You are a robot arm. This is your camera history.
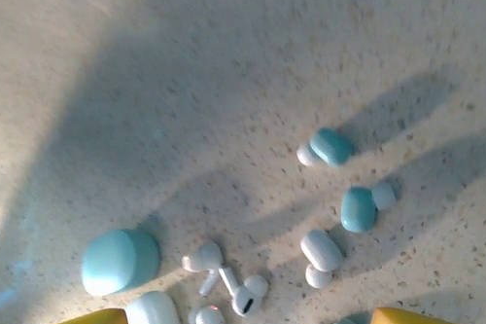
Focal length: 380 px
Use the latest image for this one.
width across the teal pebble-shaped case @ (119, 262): 3.9 centimeters.
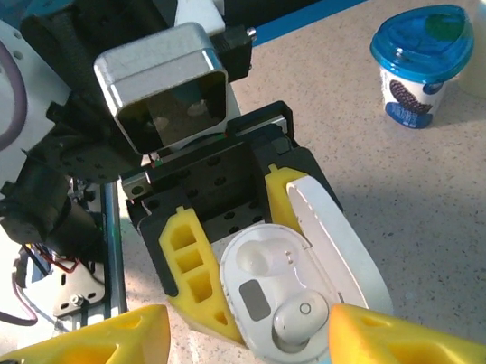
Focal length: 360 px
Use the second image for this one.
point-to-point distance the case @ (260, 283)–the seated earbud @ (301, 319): 2.2 centimeters.
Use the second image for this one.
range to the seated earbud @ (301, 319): 12.9 centimeters.
